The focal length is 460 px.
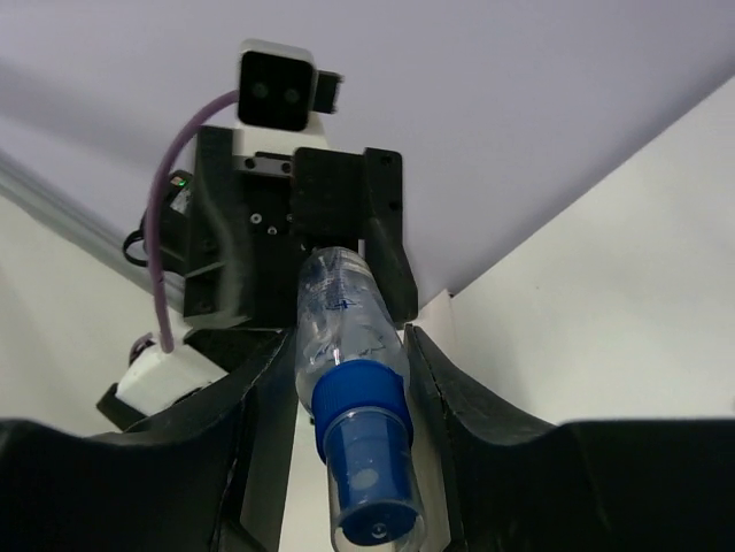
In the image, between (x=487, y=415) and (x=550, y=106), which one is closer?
(x=487, y=415)

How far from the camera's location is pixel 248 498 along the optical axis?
80mm

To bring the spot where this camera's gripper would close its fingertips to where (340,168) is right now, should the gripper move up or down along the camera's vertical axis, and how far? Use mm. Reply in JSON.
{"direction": "up", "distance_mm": 81}

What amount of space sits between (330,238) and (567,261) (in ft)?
1.239

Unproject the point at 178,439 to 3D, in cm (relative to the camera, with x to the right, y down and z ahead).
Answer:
(-2.6, 2.2, 6.1)

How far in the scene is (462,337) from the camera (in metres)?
0.602

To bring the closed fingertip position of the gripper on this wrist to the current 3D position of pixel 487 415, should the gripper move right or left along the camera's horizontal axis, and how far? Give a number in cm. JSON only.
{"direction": "right", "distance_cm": 2.5}

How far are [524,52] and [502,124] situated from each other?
8.4 cm

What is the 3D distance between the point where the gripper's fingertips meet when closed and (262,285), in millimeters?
95

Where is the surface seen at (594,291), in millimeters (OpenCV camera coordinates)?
(230, 12, 462)

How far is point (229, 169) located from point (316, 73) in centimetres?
8.3

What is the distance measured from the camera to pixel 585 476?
3.2cm

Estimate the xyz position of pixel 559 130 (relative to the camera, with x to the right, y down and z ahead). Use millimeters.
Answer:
(237, -185, 562)

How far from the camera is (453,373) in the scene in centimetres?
10.2

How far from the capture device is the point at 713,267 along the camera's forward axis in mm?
373

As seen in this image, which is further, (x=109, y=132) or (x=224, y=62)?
(x=109, y=132)

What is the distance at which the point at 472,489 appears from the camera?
0.053 meters

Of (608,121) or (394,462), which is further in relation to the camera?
(608,121)

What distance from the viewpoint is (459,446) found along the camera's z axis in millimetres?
60

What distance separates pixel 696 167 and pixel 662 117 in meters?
0.119

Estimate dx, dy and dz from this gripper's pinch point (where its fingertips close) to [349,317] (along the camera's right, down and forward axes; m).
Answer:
(-0.001, -0.008, -0.019)

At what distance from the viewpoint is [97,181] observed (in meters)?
0.647

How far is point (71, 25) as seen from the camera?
1.761 feet

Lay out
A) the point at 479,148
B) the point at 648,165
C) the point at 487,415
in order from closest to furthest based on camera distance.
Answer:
the point at 487,415
the point at 648,165
the point at 479,148

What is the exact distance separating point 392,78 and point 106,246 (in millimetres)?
486

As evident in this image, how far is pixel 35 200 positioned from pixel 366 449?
741mm

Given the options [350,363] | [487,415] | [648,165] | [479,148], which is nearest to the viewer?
[487,415]
